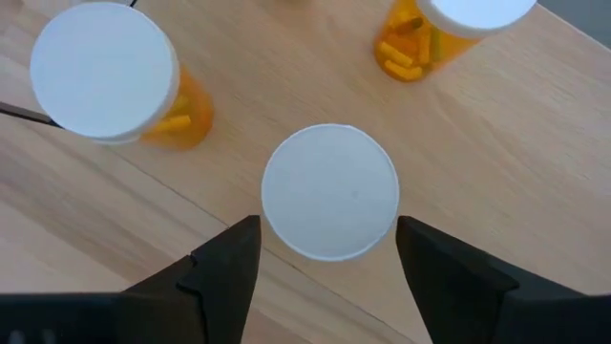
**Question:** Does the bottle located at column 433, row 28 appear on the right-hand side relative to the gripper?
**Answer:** yes

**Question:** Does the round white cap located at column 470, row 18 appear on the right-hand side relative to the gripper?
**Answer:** yes

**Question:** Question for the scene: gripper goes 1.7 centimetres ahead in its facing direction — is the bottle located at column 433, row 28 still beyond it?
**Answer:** yes

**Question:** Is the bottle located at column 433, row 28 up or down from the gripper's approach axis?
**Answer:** Up.

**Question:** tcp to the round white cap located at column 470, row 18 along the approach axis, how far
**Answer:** Approximately 0.9 inches.

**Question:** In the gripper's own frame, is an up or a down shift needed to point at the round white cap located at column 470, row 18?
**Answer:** Up.

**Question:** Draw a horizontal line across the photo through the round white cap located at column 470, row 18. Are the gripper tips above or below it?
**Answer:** Below.

